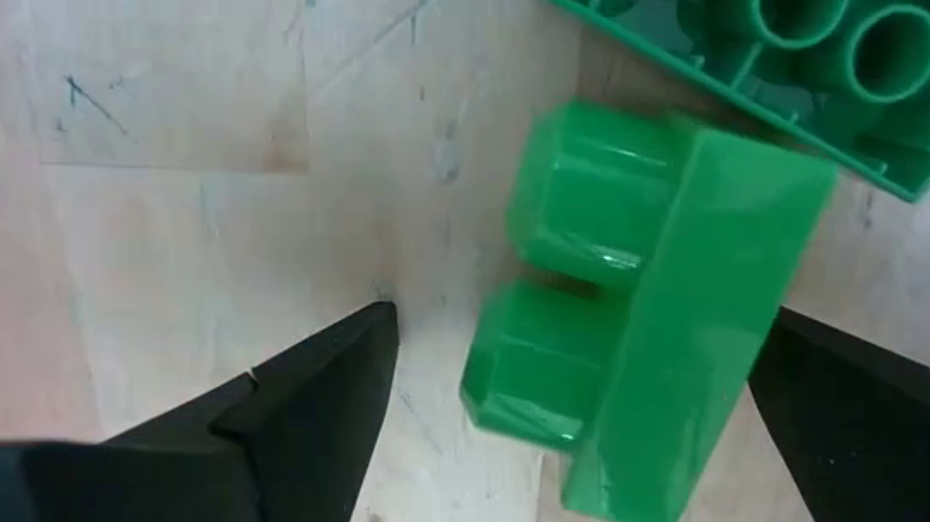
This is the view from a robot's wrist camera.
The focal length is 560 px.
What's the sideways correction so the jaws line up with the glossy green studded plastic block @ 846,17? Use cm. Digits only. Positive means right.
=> 3.7
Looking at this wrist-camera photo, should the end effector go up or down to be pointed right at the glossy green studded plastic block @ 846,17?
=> up
